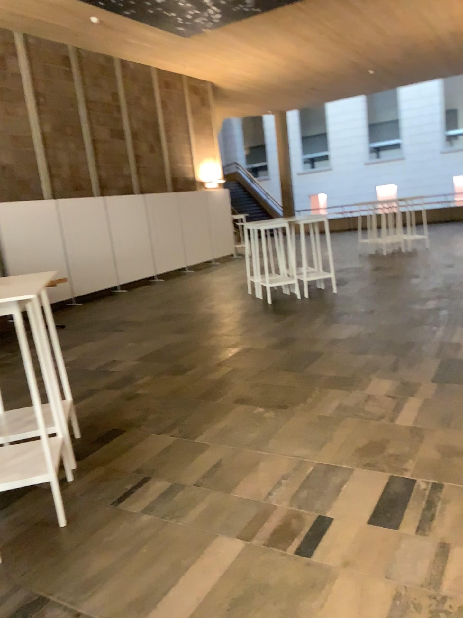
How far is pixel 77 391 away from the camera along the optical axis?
14.4 feet

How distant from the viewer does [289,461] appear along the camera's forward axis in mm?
2895

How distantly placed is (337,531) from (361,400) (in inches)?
56.7

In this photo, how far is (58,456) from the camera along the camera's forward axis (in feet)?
9.55

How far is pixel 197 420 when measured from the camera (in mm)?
3598

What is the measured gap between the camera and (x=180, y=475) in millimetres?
2879

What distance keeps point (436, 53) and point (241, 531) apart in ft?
8.24

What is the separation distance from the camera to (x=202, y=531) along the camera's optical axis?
2367mm

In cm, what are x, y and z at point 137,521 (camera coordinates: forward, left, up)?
(250, 45, -107)

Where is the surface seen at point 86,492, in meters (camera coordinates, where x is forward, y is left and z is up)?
(2.81, 0.79, -1.04)

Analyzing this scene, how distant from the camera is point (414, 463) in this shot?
270 centimetres

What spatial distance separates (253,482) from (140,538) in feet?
2.15

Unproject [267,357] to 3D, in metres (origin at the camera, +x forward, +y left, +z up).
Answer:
(4.80, -0.35, -0.52)

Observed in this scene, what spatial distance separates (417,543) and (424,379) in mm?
1883

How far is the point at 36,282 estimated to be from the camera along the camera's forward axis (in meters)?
2.81

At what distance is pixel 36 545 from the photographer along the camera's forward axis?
2.40m

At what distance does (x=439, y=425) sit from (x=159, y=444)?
5.70 ft

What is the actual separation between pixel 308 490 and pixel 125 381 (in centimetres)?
236
